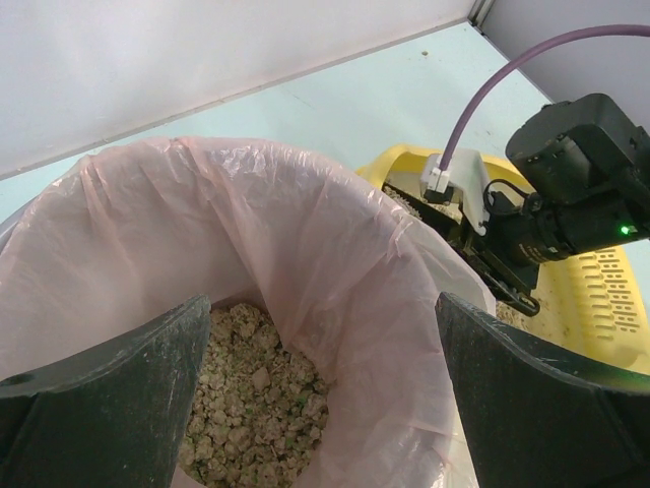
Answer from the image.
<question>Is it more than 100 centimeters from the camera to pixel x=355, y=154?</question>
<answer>nope</answer>
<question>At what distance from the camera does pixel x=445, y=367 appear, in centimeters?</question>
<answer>18.3 centimeters</answer>
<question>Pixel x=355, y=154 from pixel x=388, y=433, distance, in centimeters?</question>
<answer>43.4 centimeters</answer>
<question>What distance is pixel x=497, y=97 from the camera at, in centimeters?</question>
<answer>66.6 centimeters</answer>
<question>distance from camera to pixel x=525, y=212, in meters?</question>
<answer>0.330 meters</answer>
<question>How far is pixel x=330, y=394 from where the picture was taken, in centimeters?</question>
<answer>33.7 centimeters</answer>
